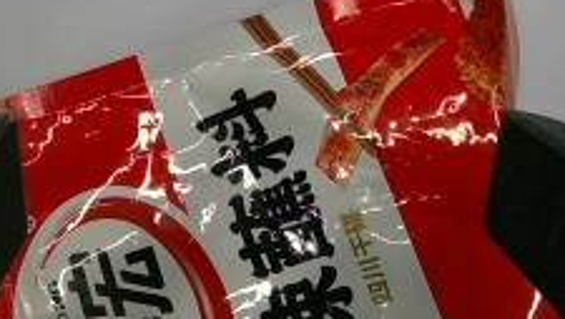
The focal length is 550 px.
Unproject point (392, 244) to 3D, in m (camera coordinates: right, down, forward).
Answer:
(0.029, 0.023, 0.158)

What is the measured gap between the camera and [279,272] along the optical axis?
0.16 m

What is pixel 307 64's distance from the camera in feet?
0.54

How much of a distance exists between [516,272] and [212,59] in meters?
0.10

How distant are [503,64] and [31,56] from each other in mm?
148

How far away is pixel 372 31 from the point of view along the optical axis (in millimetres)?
166

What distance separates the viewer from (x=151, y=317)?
0.16m

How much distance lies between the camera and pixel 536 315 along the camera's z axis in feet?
0.50

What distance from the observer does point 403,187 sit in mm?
158

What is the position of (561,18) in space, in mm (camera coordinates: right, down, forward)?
(89, -46, 187)

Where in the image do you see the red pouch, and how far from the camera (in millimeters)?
(267, 219), 166 millimeters

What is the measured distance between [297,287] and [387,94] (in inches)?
2.40

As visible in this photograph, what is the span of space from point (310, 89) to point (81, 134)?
72 mm

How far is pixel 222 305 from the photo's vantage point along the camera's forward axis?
162 millimetres

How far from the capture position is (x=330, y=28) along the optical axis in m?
0.17
